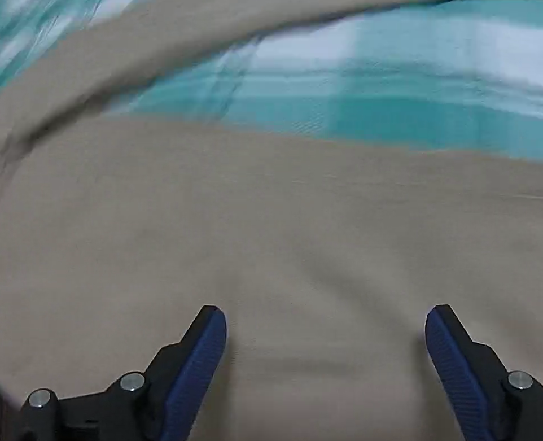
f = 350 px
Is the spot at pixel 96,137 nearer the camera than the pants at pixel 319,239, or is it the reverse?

The pants at pixel 319,239

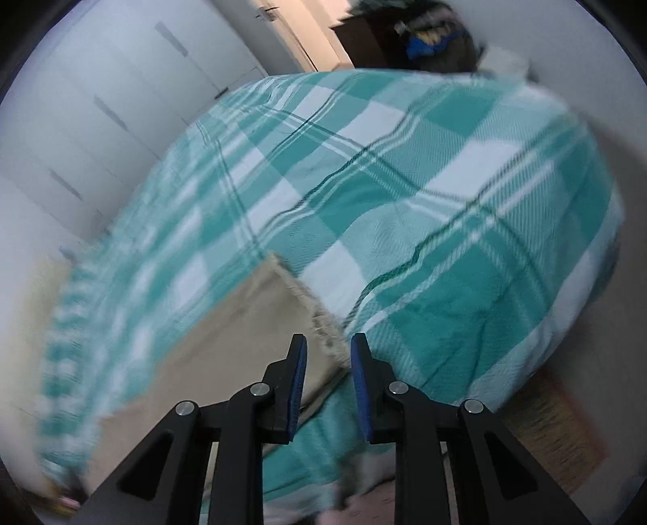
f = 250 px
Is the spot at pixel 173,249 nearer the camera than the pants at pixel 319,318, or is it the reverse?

The pants at pixel 319,318

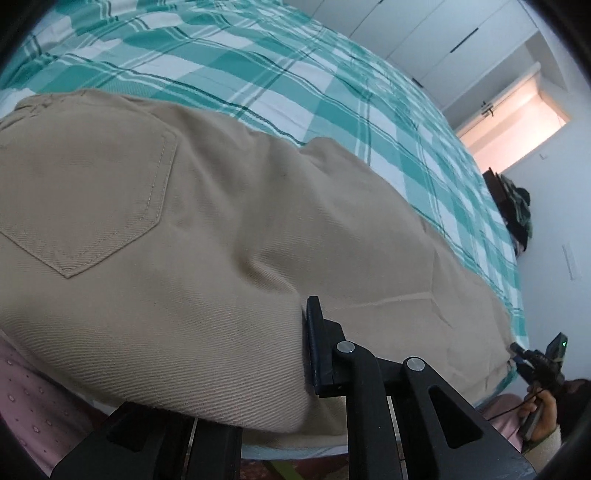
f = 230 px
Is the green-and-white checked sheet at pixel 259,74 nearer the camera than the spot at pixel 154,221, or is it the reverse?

The spot at pixel 154,221

